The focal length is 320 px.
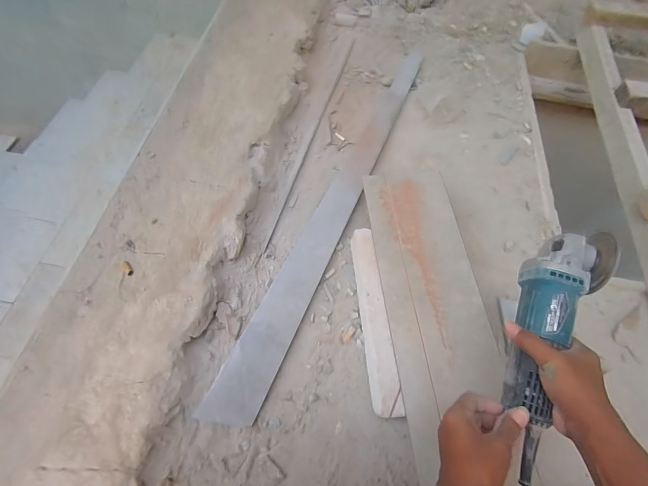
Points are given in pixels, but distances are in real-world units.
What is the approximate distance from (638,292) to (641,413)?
0.782 feet

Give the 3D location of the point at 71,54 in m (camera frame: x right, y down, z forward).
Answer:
(-1.005, -0.753, 1.262)

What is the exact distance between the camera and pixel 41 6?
1084mm

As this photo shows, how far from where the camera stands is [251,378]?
21.40 inches

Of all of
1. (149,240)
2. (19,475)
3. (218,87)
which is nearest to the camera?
(19,475)

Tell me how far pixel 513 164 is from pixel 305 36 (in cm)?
68.2

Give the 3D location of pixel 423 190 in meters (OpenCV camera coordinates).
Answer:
(0.214, -0.112, 0.678)

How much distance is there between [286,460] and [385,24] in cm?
125.9

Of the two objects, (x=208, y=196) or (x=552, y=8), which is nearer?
(x=208, y=196)

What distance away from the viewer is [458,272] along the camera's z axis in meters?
0.59

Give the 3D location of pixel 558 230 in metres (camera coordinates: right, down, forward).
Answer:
(0.540, -0.029, 0.730)

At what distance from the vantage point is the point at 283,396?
55.2cm

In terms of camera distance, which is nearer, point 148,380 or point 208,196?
point 148,380

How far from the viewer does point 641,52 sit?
110.2 centimetres

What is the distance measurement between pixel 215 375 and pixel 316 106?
701mm

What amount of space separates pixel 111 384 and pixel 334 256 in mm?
442

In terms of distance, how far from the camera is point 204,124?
2.383ft

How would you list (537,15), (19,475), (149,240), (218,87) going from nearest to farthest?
(19,475) → (149,240) → (218,87) → (537,15)

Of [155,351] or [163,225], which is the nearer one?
[155,351]

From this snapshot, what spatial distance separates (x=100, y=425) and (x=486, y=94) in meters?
1.21

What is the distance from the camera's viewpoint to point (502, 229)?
2.450 feet

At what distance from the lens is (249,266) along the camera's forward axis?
64.6cm

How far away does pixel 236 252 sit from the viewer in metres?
0.62
